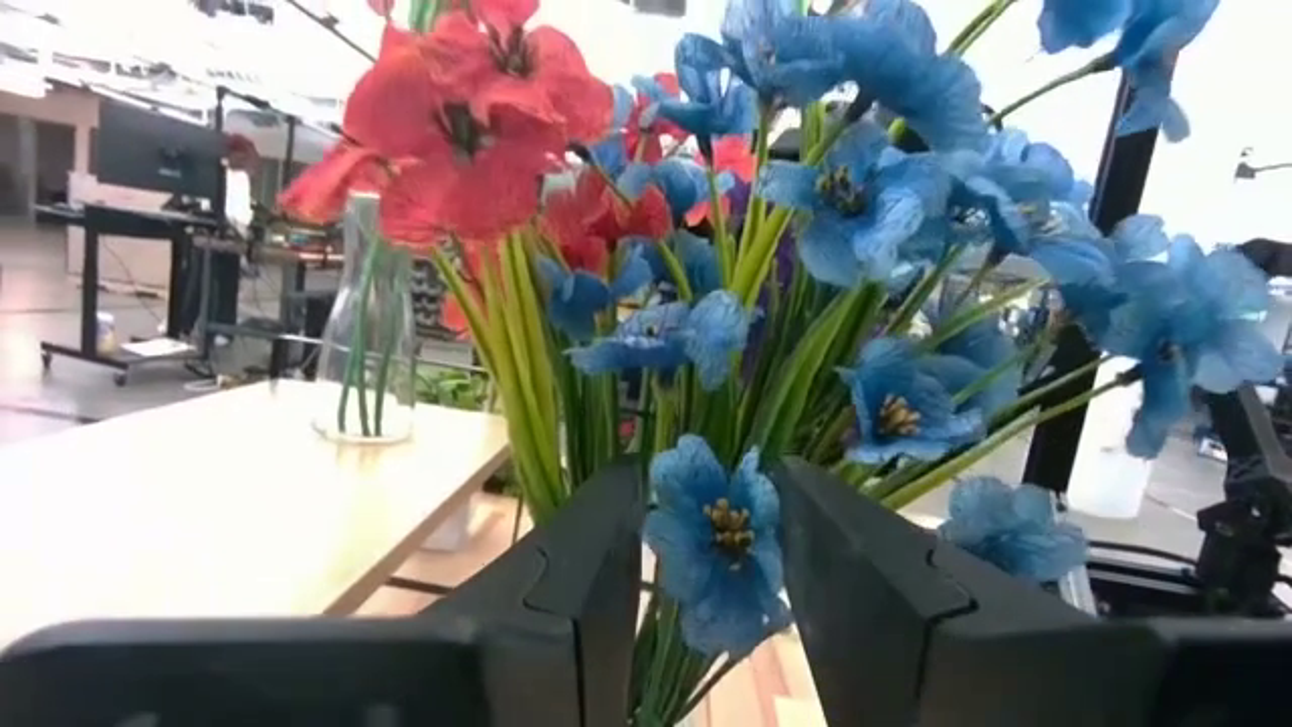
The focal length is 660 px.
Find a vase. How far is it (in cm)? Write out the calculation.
Location: (370, 342)
Endpoints: (329, 316), (412, 321)
Size in pixels = sqrt((412 - 329)^2 + (321 - 316)^2) = 83 px
Real size ≈ 4.7 cm
Distance from the camera = focal length * real size / size in pixels = 660 * 4.7 / 83 = 37.4 cm
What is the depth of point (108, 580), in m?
0.200
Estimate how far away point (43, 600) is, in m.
0.187
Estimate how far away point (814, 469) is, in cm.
9.9
